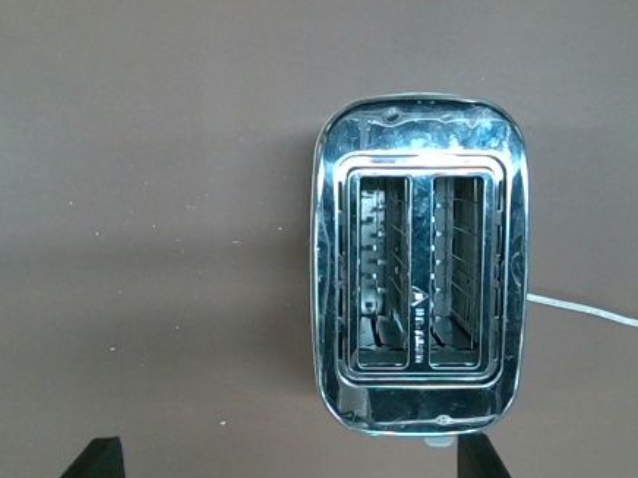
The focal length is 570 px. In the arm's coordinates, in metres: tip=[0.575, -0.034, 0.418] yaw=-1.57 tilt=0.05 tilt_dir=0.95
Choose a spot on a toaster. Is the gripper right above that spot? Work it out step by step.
Toaster: pixel (420, 282)
Where the gripper would land: (323, 290)
Gap right in the image ≈ 0.070 m
Gap up in the image ≈ 0.006 m
Image right, in the arm's axes = (cos(yaw), sin(yaw)) = (cos(-1.57), sin(-1.57)) = (0.001, -1.000)
Image up, in the arm's axes = (-sin(yaw), cos(yaw)) = (1.000, 0.001)
Move = gap right × image right + gap up × image up = 0.070 × (0.001, -1.000) + 0.006 × (1.000, 0.001) = (0.006, -0.070) m
Goal = tip + move = (0.575, -0.034) + (0.006, -0.070) = (0.581, -0.104) m
Length of the move = √(0.006² + (-0.070)²) = 0.070 m
Lined up (within 0.02 m)? 0.070 ≥ 0.02, so no
